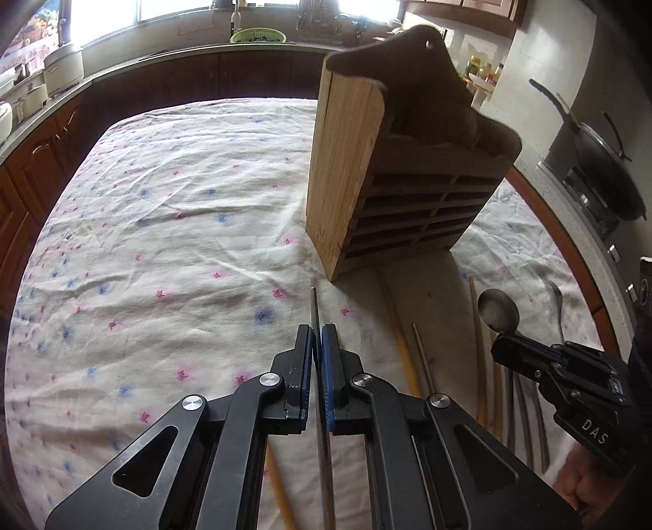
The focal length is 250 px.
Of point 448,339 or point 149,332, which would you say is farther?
point 448,339

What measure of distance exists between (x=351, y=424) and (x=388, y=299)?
130 millimetres

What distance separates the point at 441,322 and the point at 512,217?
27.4 cm

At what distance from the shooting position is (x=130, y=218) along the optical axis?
19.4 cm

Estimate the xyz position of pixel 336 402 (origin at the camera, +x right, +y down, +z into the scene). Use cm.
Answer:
(0.7, 4.4, 7.3)

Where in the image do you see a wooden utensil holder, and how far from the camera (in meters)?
[391, 192], 0.128 meters

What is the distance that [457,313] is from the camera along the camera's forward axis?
0.190 m

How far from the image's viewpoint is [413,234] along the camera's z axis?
0.178m

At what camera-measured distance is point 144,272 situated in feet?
0.546

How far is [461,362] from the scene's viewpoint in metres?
0.164

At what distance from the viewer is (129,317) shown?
144 mm

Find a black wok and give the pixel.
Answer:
(607, 167)

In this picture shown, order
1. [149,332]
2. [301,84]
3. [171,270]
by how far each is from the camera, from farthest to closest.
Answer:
[301,84] → [171,270] → [149,332]

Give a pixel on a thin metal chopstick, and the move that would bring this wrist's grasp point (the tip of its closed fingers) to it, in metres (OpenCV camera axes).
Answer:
(315, 306), offset (0.001, -0.008, 0.041)

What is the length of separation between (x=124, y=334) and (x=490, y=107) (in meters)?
1.194

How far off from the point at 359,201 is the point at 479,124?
0.092 m

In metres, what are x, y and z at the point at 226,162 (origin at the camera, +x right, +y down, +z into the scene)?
(-0.099, -0.120, 0.258)

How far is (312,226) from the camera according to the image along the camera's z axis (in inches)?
7.83

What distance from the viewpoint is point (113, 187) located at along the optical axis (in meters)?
0.216

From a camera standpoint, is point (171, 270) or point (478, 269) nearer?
point (171, 270)
